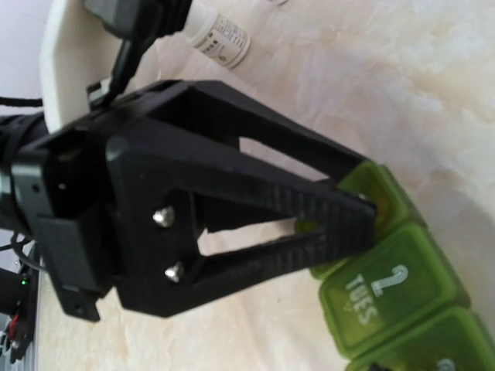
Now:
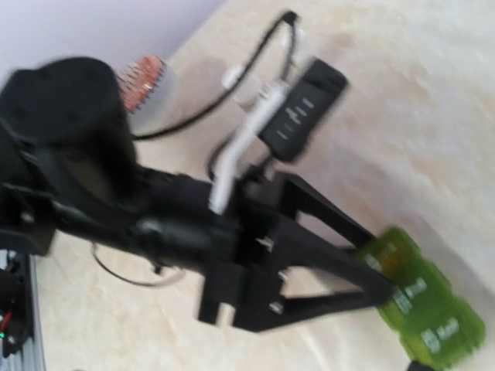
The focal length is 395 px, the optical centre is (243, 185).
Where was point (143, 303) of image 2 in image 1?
[107, 307]
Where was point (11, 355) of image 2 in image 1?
[16, 360]
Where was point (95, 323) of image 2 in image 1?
[72, 329]
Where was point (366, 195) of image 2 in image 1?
[345, 142]
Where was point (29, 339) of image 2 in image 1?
[30, 344]
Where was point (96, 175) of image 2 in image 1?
moved
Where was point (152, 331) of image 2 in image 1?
[111, 342]
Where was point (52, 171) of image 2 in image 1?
moved
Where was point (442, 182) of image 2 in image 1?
[462, 102]
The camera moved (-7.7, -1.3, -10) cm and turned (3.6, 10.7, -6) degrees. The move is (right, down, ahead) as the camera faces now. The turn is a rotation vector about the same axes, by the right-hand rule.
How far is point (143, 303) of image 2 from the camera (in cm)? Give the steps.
Match in image 1: (107, 307)
Lens distortion: too large to triangulate
Depth by eye ≈ 37.3 cm
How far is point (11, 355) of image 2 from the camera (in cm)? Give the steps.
Match in image 1: (16, 360)
Lens distortion: too large to triangulate
Depth by eye ≈ 47.8 cm
